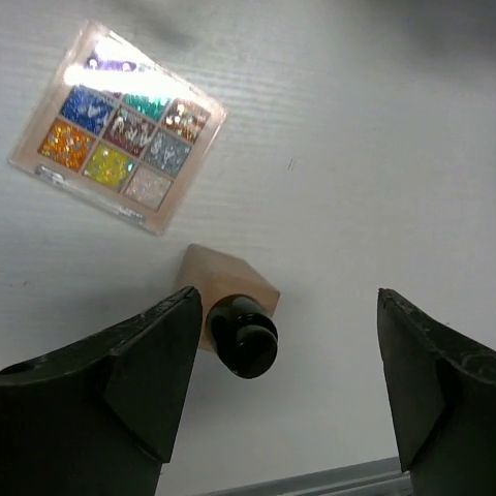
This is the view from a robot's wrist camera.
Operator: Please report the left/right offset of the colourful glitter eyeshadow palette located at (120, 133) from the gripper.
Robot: Left: 3.2 in
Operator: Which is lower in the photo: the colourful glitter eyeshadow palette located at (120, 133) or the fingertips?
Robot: The fingertips
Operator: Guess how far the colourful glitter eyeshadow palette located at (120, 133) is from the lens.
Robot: Roughly 7.4 in
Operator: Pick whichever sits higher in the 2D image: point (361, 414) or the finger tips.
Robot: The finger tips
